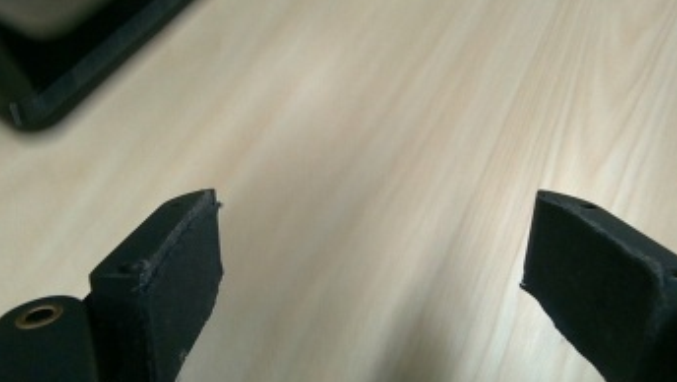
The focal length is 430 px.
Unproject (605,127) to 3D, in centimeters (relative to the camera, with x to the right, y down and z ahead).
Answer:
(11.2, -2.7, 17.8)

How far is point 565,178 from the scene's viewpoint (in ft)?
0.547

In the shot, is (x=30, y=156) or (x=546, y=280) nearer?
(x=546, y=280)

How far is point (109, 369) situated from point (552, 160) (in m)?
0.165

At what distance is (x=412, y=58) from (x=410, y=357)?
12.8 centimetres

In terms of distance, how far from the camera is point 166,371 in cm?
7.1

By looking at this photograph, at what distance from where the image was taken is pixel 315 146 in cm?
17.1

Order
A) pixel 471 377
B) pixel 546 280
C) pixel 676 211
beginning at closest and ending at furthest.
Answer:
pixel 546 280 < pixel 471 377 < pixel 676 211

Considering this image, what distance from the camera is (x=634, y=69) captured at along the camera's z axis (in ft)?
0.635

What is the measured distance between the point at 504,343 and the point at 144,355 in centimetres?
11.3

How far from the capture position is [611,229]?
7.7cm

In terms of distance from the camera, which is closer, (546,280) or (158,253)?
(158,253)

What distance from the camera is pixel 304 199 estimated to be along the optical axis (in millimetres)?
160

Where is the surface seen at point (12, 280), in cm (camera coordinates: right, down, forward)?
(-11.1, 3.0, 14.4)

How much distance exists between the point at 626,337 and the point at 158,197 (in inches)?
5.78

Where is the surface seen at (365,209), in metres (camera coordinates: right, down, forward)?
(0.010, 0.007, 0.159)

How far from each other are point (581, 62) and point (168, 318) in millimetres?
204

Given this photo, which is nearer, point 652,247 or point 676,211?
point 652,247

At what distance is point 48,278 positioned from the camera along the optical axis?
144 mm

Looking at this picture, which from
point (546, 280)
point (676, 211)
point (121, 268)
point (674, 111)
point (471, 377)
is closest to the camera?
point (121, 268)

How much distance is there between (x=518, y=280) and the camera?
14.8cm

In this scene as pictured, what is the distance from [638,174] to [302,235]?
0.440 ft

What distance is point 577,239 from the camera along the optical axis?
83 millimetres
